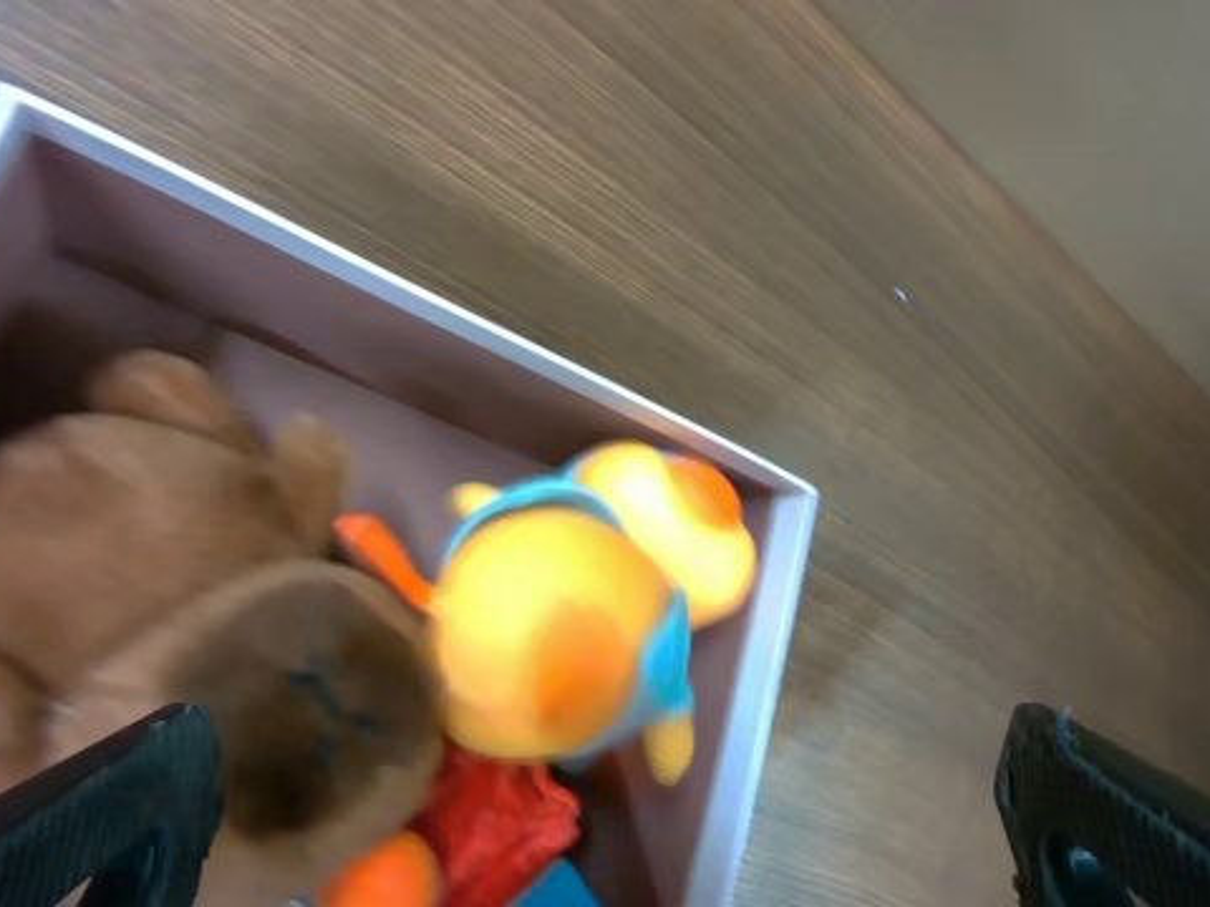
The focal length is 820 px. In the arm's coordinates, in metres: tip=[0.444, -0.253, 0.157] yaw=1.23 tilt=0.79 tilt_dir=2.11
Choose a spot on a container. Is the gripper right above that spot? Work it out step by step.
Container: at (84, 253)
Spot straight below the gripper: (413, 672)
Error right in the picture ≈ -0.059 m
Error up in the picture ≈ 0.094 m
Picture right, in the arm's axes = (cos(yaw), sin(yaw)) = (cos(1.23), sin(1.23)) = (0.334, 0.942)
Picture up, in the arm's axes = (-sin(yaw), cos(yaw)) = (-0.942, 0.334)
Move = error right × picture right + error up × picture up = -0.059 × (0.334, 0.942) + 0.094 × (-0.942, 0.334) = (-0.108, -0.024) m
Goal = tip + move = (0.444, -0.253) + (-0.108, -0.024) = (0.336, -0.277) m
Distance to move = √((-0.108)² + (-0.024)²) = 0.111 m
Lined up (within 0.02 m)? 0.111 ≥ 0.02, so no
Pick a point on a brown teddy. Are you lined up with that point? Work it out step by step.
Brown teddy: at (84, 583)
Spot straight below the gripper: (413, 672)
Error right in the picture ≈ -0.052 m
Error up in the picture ≈ 0.016 m
Picture right, in the arm's axes = (cos(yaw), sin(yaw)) = (cos(1.23), sin(1.23)) = (0.334, 0.942)
Picture up, in the arm's axes = (-sin(yaw), cos(yaw)) = (-0.942, 0.334)
Move = error right × picture right + error up × picture up = -0.052 × (0.334, 0.942) + 0.016 × (-0.942, 0.334) = (-0.032, -0.044) m
Goal = tip + move = (0.444, -0.253) + (-0.032, -0.044) = (0.412, -0.297) m
Distance to move = √((-0.032)² + (-0.044)²) = 0.054 m
Lined up (within 0.02 m)? 0.054 ≥ 0.02, so no
